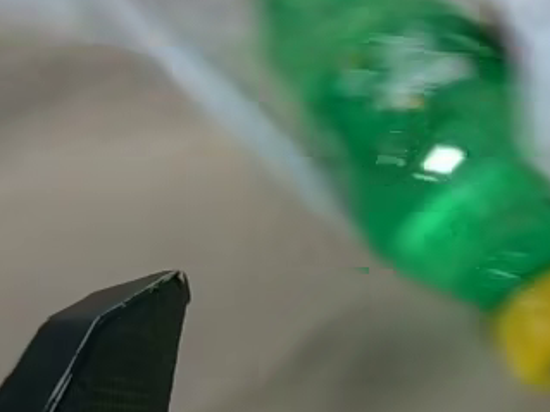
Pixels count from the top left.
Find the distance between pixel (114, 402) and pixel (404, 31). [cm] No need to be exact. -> 13 cm
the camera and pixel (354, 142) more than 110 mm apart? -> Yep
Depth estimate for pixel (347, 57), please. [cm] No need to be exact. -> 18 cm
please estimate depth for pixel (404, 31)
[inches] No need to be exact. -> 7 in
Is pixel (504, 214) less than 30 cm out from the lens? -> Yep
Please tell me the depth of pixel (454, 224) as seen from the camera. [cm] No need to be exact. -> 15 cm
